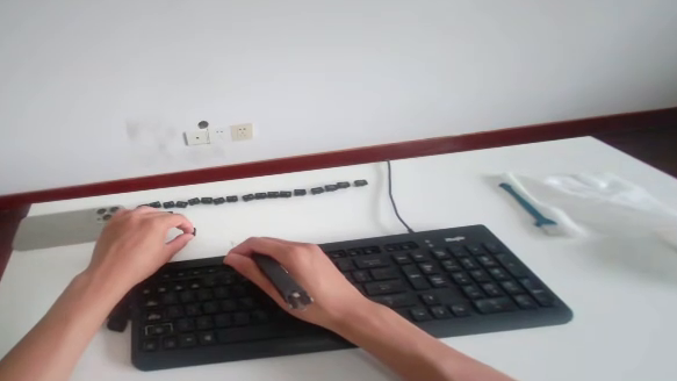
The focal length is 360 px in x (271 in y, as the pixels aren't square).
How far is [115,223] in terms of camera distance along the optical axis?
34.4 cm

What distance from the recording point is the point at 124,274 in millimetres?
310

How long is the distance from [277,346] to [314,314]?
0.232 ft

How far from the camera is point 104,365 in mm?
290

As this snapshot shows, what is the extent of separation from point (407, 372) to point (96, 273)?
0.292 m

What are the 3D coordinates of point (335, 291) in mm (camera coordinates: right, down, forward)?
(-4, 120, 342)

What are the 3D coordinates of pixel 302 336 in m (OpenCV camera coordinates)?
(-0.034, 0.189, 0.362)

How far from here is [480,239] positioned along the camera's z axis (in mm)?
499

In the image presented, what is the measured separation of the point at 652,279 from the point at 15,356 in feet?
2.142

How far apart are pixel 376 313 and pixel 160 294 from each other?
0.221m

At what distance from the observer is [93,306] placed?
0.912 ft

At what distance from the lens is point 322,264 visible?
1.185 ft

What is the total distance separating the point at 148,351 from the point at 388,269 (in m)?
0.281

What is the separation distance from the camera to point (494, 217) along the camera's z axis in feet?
1.834

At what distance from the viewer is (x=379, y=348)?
0.323 metres

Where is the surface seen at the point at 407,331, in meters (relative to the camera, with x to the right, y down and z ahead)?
(0.052, 0.154, 0.335)

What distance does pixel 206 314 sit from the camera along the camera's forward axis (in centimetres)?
34.9
